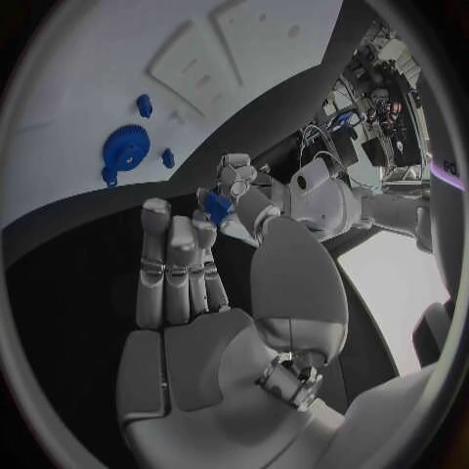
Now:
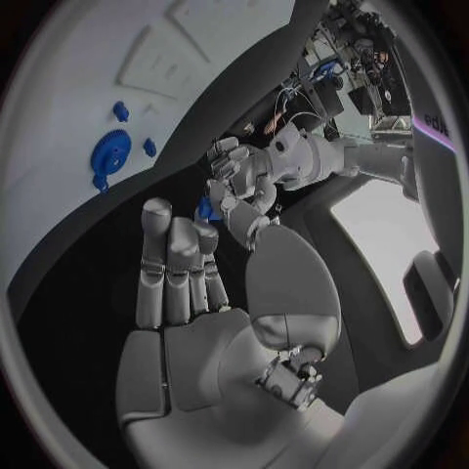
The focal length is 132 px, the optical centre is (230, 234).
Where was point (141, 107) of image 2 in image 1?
[166, 110]
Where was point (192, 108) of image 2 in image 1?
[217, 131]
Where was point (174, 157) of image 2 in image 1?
[190, 178]
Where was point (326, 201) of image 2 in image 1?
[335, 250]
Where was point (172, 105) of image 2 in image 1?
[198, 119]
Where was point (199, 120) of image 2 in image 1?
[222, 146]
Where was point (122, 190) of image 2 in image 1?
[132, 194]
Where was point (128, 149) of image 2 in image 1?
[145, 151]
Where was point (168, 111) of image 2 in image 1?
[193, 126]
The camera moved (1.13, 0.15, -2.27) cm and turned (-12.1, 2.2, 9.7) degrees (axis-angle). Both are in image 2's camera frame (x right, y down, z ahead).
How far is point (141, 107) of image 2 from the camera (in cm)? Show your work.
Same point in image 1: (166, 110)
Lens distortion: too large to triangulate
Depth ≈ 11.5 cm
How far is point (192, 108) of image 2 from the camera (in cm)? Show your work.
Same point in image 1: (217, 131)
Lens distortion: too large to triangulate
Depth ≈ 22.0 cm
